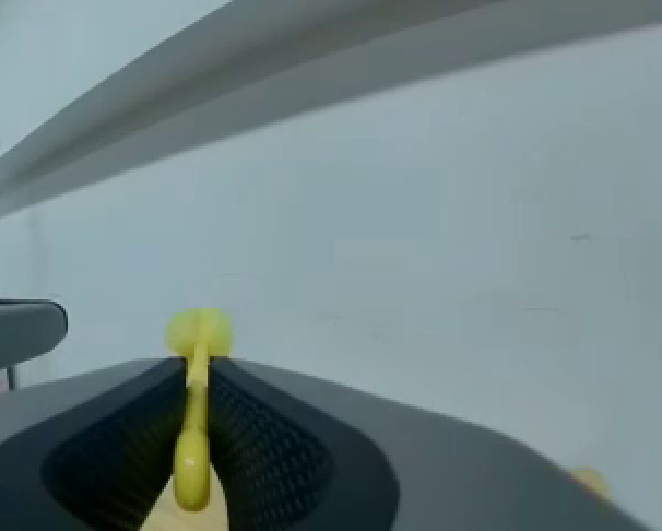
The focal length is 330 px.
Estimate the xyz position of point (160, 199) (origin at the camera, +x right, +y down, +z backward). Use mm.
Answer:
(-353, -133, -622)

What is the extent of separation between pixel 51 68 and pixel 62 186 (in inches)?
14.58

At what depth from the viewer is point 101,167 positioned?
26.69 inches

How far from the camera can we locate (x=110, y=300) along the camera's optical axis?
27.65 inches

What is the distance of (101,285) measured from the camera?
2.335 ft

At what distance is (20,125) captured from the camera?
0.597 meters

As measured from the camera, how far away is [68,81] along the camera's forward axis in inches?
19.96

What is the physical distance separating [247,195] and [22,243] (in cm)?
101.3

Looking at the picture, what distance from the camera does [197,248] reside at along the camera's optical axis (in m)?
0.603

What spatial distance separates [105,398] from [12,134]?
111.1 cm

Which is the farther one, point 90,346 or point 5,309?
point 90,346

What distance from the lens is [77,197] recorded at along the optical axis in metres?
0.721

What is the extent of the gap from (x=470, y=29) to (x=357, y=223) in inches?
13.05

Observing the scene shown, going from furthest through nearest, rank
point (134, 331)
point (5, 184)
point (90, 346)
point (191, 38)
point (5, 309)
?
1. point (5, 184)
2. point (90, 346)
3. point (134, 331)
4. point (191, 38)
5. point (5, 309)

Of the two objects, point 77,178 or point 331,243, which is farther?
point 77,178

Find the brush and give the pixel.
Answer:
[191,411]

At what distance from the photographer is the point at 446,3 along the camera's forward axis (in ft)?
1.392

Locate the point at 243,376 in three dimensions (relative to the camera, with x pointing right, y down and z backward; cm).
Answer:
(-2.5, 3.5, -9.9)
